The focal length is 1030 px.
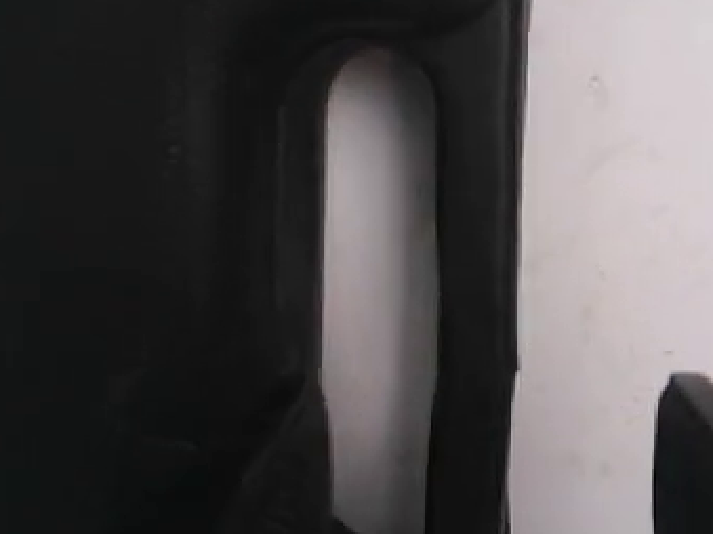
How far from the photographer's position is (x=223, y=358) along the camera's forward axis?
0.530ft

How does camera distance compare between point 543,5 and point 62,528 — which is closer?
point 62,528

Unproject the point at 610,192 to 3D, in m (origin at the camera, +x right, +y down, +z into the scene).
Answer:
(0.050, -0.015, 0.199)

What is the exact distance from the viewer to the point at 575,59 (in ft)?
0.646

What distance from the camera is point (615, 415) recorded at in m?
0.206

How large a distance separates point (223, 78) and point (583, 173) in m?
0.078

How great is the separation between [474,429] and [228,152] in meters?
0.060

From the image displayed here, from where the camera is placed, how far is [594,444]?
208 mm

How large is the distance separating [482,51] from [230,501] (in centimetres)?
9.6

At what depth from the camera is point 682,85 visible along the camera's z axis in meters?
0.194

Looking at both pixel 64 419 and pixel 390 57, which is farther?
pixel 390 57

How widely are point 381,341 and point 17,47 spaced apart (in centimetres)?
9.0

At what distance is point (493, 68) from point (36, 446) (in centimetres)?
9.2

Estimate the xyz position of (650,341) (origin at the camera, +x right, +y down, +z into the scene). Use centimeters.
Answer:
(5.9, 1.5, 20.2)

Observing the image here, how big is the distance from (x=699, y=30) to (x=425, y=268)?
0.071 metres

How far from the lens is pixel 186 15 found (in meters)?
0.154

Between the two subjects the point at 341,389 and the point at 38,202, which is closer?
the point at 38,202

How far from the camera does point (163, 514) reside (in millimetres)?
90

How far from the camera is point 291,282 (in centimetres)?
16.9

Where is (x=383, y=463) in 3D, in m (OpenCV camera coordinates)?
(0.006, 0.041, 0.217)

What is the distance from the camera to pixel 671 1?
7.55 inches
